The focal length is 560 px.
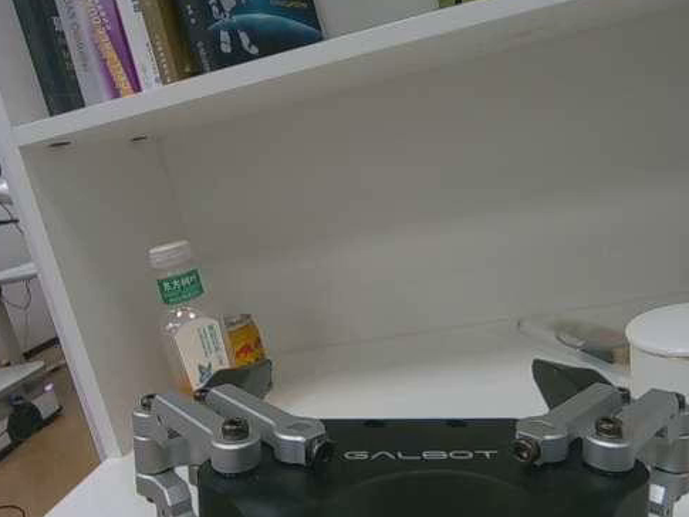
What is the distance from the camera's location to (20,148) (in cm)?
52.4

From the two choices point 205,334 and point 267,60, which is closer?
point 267,60

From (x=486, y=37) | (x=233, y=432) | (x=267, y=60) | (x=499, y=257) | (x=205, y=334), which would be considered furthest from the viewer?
(x=499, y=257)

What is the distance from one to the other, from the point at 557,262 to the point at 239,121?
1.407 feet

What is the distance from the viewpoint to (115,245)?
627 mm

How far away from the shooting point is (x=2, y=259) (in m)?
3.79

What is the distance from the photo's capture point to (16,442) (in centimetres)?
256.1

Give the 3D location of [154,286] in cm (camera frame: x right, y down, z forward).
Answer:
(-22.5, 3.3, 67.9)

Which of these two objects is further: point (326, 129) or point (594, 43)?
point (326, 129)

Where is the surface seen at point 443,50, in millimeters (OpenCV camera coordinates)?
(92, -192, 507)

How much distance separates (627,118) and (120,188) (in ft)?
1.90

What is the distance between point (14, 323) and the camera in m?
3.79

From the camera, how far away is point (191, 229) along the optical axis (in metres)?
0.76

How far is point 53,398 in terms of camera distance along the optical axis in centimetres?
279.4

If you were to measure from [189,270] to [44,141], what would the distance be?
0.576 feet

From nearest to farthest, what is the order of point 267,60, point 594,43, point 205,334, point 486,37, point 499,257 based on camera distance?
point 267,60, point 486,37, point 205,334, point 594,43, point 499,257

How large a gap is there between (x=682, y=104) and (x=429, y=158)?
0.931 feet

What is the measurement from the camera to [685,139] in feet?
1.96

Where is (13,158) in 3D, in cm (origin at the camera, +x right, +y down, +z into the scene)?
(-30.2, -9.2, 52.3)

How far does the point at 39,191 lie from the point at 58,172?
0.04 m

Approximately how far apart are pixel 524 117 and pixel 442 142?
9.8 centimetres

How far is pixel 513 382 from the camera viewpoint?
53.3cm

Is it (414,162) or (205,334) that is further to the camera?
(414,162)
